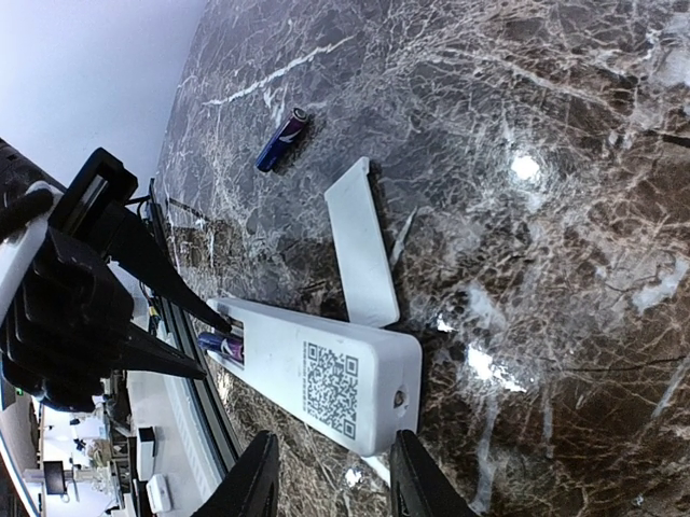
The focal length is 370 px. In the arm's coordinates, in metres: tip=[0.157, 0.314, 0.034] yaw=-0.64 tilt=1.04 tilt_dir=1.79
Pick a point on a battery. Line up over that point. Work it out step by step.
Battery: pixel (286, 134)
Where the gripper would land: (351, 442)
Offset right in the image: about -0.066 m
Offset up in the image: about 0.125 m
Image right, in the arm's axes = (cos(yaw), sin(yaw)) = (cos(-0.64), sin(-0.64)) = (0.802, -0.597)
Image up, in the arm's axes = (-sin(yaw), cos(yaw)) = (0.597, 0.802)
Move = offset right * image right + offset up * image up = -0.066 * (0.802, -0.597) + 0.125 * (0.597, 0.802) = (0.022, 0.140) m
Target = tip + move = (0.157, 0.314) + (0.022, 0.140) = (0.179, 0.454) m
Distance to move = sqrt(0.022^2 + 0.140^2) = 0.142 m
Lined up before moving (within 0.02 m)? 0.142 >= 0.02, so no
